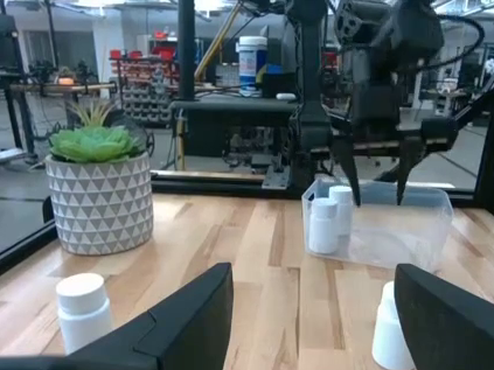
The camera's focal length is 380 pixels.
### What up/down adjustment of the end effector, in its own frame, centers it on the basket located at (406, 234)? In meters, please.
down by 0.143 meters

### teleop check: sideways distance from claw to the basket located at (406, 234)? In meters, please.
right by 0.157 meters

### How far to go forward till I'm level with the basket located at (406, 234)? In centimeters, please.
37.1 centimeters

